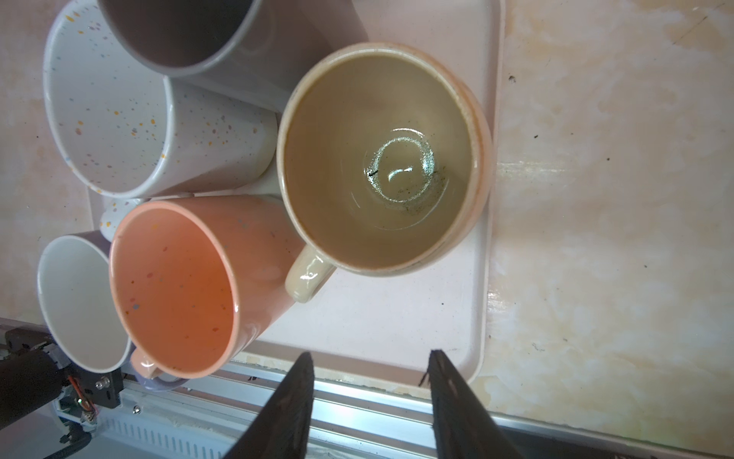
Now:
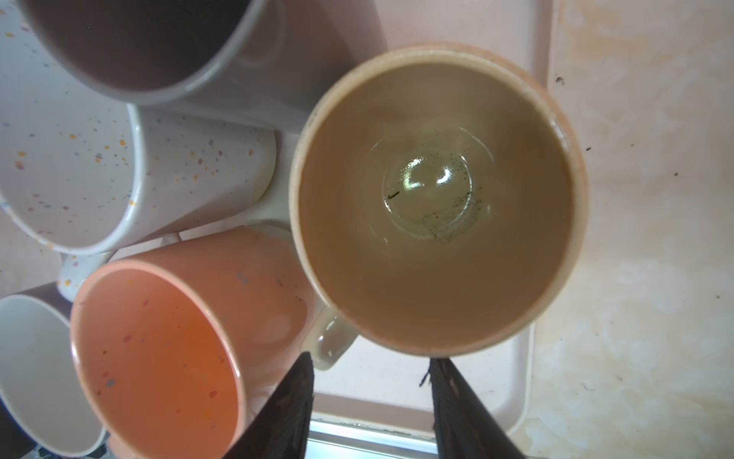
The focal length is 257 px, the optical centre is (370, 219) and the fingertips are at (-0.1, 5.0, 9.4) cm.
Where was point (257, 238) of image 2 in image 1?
[259, 202]
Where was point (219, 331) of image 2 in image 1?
[225, 262]
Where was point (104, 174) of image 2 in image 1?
[137, 145]
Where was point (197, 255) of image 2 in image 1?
[209, 205]
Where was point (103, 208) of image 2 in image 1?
[136, 170]
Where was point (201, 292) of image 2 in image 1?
[212, 227]
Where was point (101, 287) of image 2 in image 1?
[136, 224]
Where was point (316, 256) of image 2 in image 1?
[297, 202]
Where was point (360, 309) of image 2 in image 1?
[328, 243]
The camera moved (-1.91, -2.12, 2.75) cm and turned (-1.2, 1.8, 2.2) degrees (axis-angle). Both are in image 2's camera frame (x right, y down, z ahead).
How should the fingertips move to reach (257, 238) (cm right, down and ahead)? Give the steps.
Match in image 1: (259, 202)
Lens distortion: small
Without the rotation = (259, 202) rotated by (1.2, -1.8, -2.2) degrees = (248, 201)
Parallax in y = 201 - 238 = -37 px
Pixels from centre = 201 - 219 = -18 px
Depth = (focal length × move down - pixels from centre × move ahead) / parallax = (257 × (-2.12) - (-18) × 2.75) / (-37) = (-544.84 - (-49.5)) / (-37) = -495.34 / (-37) = 13.4 cm
Right of the camera = (x - centre x) × depth / focal length = (257 - 370) × 13.4 / 257 = -5.9 cm
Down from the camera = (y - centre y) × depth / focal length = (238 - 219) × 13.4 / 257 = 1.0 cm
Offset = (right, down, depth) - fingertips = (-5.9, 1.0, 13.4) - (-0.1, 5.0, 9.4) = (-5.8, -4.0, 4.0) cm
Between the fingers? no
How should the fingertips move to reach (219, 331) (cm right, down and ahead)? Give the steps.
Match in image 1: (225, 262)
Lens distortion: small
Without the rotation = (225, 262) rotated by (1.2, -1.8, -2.2) degrees = (216, 263)
Parallax in y = 263 - 331 = -68 px
Pixels from centre = 263 - 219 = 44 px
Depth = (focal length × move down - pixels from centre × move ahead) / parallax = (257 × (-2.12) - 44 × 2.75) / (-68) = (-544.84 - 121) / (-68) = -665.84 / (-68) = 9.8 cm
Right of the camera ≈ -5.8 cm
Down from the camera ≈ 4.0 cm
Offset = (right, down, depth) - fingertips = (-5.8, 4.0, 9.8) - (-0.1, 5.0, 9.4) = (-5.7, -1.0, 0.4) cm
Between the fingers? no
